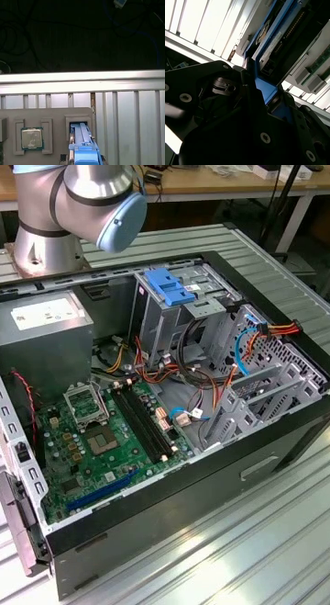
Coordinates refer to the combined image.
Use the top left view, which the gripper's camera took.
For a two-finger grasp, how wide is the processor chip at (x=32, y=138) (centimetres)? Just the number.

3.6

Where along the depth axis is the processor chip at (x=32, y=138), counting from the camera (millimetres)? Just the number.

280

